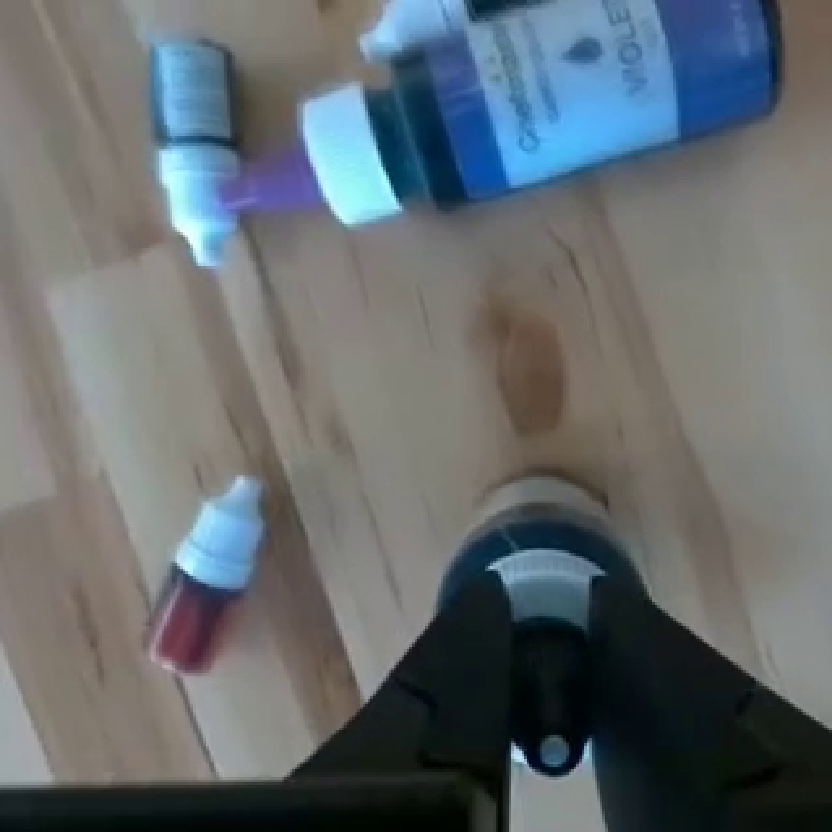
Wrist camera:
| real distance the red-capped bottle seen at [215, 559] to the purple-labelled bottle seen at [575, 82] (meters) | 0.128 |
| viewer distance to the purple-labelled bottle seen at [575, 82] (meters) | 0.161 |
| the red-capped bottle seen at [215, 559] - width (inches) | 0.7 |
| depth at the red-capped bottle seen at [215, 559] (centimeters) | 19.5 |
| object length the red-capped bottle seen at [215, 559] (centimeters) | 4.9 |
